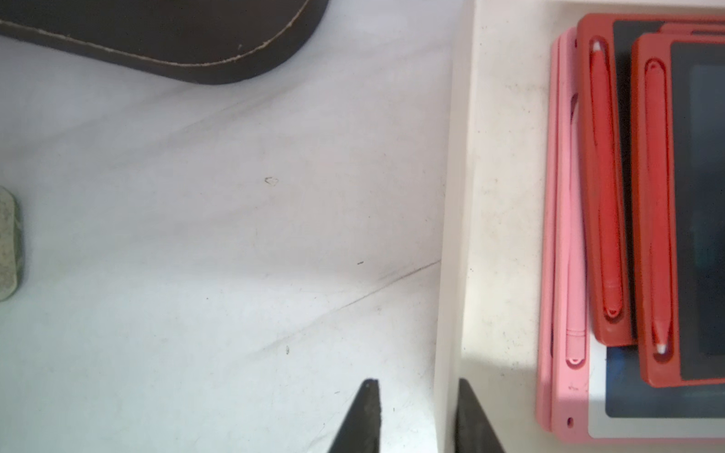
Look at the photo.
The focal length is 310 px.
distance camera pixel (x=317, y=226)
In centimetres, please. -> About 15.7 cm
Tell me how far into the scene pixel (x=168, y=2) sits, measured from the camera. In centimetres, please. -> About 14.6 cm
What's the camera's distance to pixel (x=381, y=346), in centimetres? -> About 15.4 cm
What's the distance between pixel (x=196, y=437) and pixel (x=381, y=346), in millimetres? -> About 94 mm
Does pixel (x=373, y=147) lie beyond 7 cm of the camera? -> Yep
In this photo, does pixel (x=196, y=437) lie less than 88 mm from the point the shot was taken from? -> Nope
